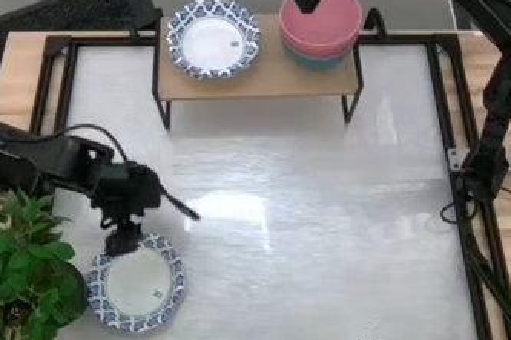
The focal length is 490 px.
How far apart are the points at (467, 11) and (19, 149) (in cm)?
65.4
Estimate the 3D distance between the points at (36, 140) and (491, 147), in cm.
74.9
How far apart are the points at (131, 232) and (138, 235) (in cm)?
1.7
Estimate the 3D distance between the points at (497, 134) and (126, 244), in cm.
64.2
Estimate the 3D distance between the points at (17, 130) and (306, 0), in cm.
46.2
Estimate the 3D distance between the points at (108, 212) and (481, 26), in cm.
65.2
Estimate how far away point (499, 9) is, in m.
0.63
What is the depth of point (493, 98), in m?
0.71
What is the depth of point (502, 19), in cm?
62.5
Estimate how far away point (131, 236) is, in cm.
82.3
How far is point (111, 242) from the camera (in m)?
0.82
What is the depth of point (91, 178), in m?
0.76
